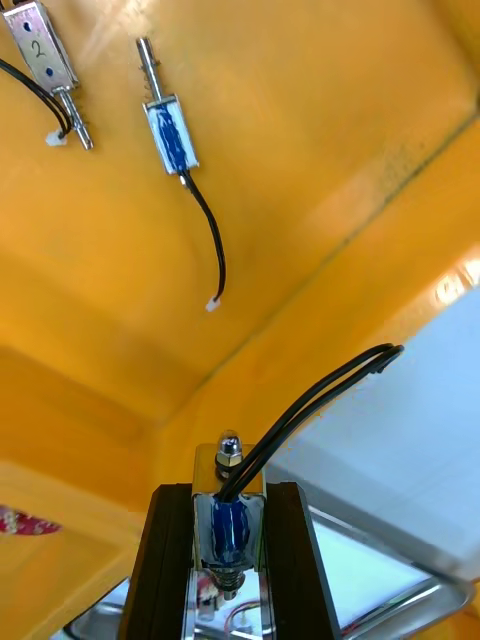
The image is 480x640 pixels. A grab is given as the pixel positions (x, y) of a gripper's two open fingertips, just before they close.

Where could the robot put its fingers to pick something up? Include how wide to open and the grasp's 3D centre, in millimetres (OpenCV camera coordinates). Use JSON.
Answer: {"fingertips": [[135, 187], [232, 165]], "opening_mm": 48, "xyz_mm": [-22, -64, 188]}

